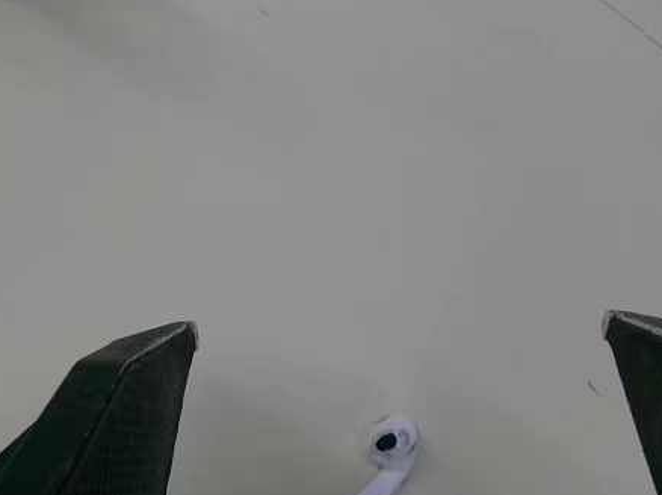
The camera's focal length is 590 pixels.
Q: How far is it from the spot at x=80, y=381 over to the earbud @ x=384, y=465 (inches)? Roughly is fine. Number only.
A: 4
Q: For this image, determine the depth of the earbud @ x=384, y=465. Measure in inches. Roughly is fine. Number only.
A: 6
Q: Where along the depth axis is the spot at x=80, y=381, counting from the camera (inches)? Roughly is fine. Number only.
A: 3
